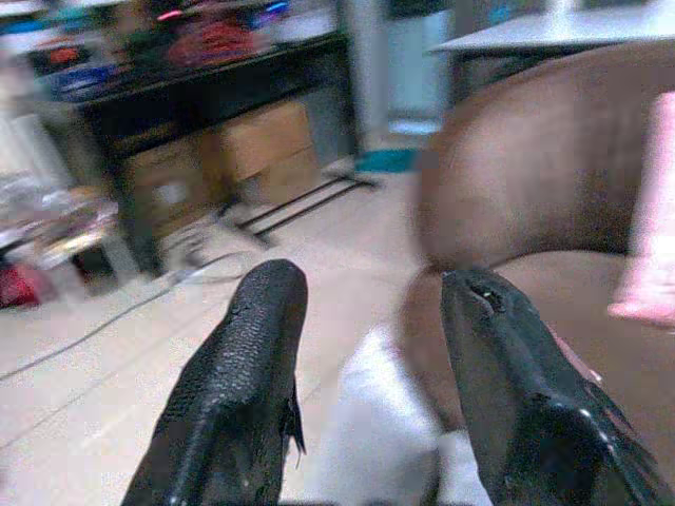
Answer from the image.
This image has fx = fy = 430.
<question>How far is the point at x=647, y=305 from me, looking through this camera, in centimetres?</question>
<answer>It's 63 centimetres away.</answer>
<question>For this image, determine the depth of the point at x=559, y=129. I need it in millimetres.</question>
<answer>About 826 millimetres from the camera.</answer>
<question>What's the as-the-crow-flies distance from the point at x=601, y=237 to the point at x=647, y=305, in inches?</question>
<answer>Just about 10 inches.</answer>
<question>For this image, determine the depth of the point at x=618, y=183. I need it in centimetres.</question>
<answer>That's 81 centimetres.</answer>
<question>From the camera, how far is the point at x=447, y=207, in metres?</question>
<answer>I'd say 0.80 metres.</answer>
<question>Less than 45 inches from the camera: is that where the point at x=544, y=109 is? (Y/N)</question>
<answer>Y</answer>
